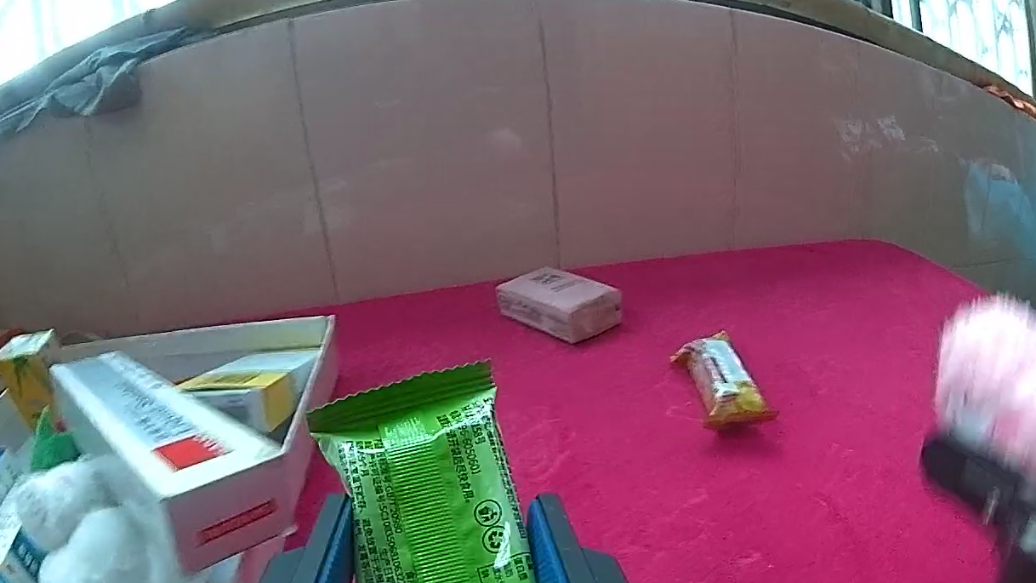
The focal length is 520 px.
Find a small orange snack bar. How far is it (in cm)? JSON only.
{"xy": [725, 380], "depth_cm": 23.0}
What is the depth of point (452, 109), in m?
0.370
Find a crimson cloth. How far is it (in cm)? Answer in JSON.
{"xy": [746, 522], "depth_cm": 18.1}
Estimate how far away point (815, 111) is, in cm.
37.7
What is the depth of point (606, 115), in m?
0.380
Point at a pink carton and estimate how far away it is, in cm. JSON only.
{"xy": [556, 300], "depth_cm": 32.1}
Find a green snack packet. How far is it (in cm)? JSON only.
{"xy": [447, 562], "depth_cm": 10.3}
